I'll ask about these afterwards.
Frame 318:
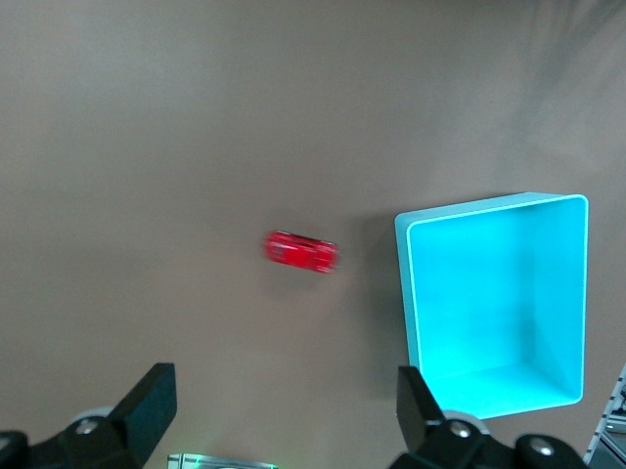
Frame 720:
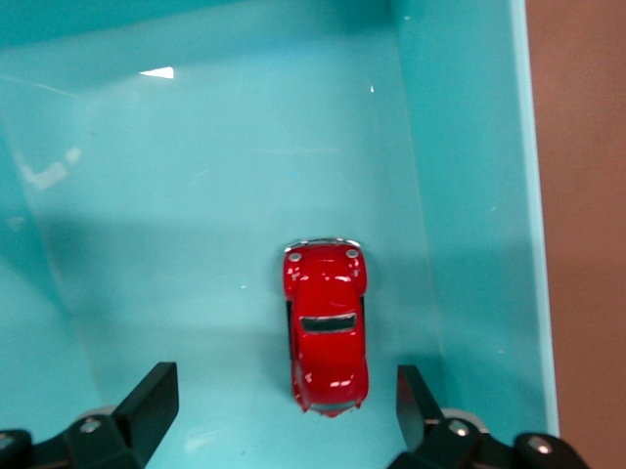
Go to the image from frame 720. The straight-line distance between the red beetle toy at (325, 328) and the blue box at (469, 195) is 9.2 centimetres.
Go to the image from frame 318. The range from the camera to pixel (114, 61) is 50.9 centimetres.
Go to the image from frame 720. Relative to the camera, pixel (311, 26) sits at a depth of 19.8 centimetres.
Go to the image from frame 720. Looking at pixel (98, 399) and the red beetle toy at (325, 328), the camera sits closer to the red beetle toy at (325, 328).
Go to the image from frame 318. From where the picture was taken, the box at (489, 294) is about 62.5 centimetres away.
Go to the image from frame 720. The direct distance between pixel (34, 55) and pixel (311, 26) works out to 14.4 centimetres.
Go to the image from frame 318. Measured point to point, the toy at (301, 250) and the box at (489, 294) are 32.4 centimetres apart.
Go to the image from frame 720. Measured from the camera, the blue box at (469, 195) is 17.2 centimetres away.
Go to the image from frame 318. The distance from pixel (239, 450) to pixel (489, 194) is 61.5 centimetres.
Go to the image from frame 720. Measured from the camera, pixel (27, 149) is 20.2 centimetres away.
